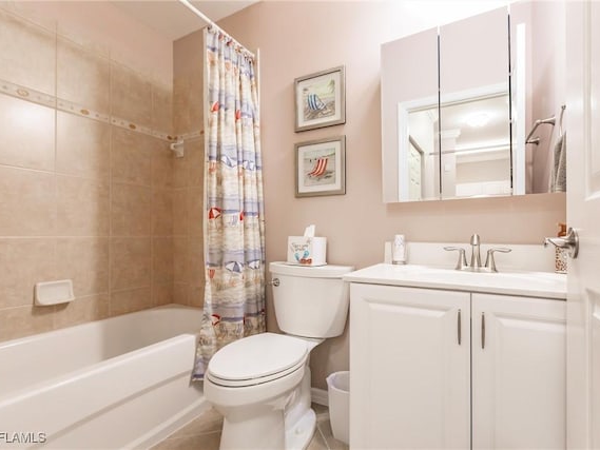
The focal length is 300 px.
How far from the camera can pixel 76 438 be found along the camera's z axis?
44.7 inches

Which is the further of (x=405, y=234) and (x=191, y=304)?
(x=191, y=304)

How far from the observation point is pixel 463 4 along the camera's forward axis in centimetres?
134

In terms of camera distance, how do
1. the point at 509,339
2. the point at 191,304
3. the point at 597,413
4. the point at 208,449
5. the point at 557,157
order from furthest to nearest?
the point at 191,304
the point at 208,449
the point at 557,157
the point at 509,339
the point at 597,413

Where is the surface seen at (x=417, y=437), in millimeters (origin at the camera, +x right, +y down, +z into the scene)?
(385, 699, 974)

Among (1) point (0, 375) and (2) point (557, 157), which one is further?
(1) point (0, 375)

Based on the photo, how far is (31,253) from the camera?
1600mm

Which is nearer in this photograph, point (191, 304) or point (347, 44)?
point (347, 44)

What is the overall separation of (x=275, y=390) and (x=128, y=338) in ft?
4.38

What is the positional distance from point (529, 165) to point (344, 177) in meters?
0.82

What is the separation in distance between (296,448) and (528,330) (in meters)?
1.06

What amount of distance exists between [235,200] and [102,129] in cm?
102

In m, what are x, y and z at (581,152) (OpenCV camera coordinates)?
(0.61, -0.16, 0.63)

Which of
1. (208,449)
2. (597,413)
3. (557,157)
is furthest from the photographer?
(208,449)

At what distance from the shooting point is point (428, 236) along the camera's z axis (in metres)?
1.42

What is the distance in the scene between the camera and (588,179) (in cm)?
59

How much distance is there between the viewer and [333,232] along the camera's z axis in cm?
168

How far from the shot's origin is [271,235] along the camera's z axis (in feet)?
6.24

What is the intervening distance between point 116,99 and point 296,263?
5.24ft

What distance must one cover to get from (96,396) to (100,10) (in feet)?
7.18

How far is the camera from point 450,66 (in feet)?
4.36

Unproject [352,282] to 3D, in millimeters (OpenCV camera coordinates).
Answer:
(197, 216, 1110)

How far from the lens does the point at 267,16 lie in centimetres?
192
